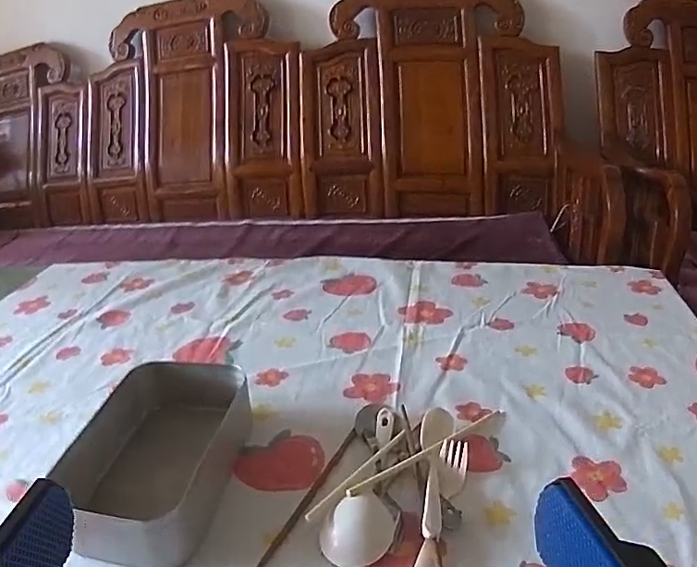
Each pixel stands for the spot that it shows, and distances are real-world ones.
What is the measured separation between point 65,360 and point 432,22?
1.232m

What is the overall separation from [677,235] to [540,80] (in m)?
0.681

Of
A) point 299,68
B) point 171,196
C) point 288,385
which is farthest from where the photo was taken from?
point 171,196

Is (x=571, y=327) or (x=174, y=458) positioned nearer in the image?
(x=174, y=458)

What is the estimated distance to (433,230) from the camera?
1349mm

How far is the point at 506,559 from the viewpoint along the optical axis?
0.358 m

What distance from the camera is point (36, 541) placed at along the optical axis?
0.286 feet

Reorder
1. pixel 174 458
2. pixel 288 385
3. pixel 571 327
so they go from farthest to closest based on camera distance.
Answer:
pixel 571 327
pixel 288 385
pixel 174 458

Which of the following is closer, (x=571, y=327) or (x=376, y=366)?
(x=376, y=366)

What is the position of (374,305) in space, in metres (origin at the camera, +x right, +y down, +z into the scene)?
(0.035, 0.029, 0.750)

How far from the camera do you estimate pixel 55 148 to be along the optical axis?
1.674m

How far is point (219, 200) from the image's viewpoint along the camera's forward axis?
62.74 inches

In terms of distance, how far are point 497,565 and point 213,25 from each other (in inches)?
61.33

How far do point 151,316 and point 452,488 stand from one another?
49.6 cm

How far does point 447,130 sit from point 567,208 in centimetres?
37.8

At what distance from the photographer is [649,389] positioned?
20.97 inches

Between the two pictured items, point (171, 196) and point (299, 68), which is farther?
point (171, 196)

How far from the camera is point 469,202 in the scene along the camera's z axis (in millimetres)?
1467

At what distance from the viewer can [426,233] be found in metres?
1.339

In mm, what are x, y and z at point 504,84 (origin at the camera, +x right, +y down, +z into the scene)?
(411, -522, 1393)

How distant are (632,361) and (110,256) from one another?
120.9 cm

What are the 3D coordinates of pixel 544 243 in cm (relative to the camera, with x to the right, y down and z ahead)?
(44.2, -9.4, 123.5)

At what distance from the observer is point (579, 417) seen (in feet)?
1.648
